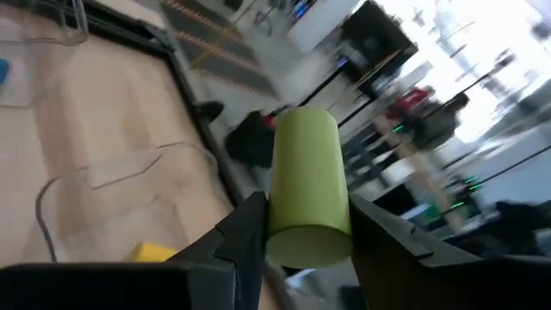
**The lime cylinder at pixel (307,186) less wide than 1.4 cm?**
No

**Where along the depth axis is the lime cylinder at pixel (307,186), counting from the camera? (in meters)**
0.091 m

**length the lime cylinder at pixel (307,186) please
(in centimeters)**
6.4 cm

